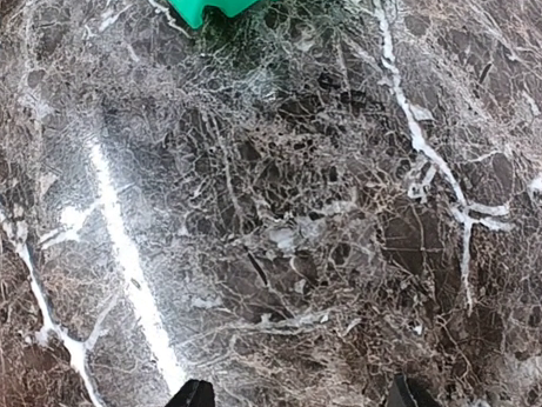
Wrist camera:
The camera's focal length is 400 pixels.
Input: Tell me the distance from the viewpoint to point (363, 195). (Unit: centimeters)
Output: about 19 centimeters
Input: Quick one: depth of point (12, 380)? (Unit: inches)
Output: about 8 inches
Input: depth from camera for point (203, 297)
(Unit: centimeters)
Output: about 19 centimeters
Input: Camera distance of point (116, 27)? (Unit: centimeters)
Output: about 24 centimeters
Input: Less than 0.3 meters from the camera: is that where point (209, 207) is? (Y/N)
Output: Y
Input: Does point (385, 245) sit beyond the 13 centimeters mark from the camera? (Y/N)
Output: Y
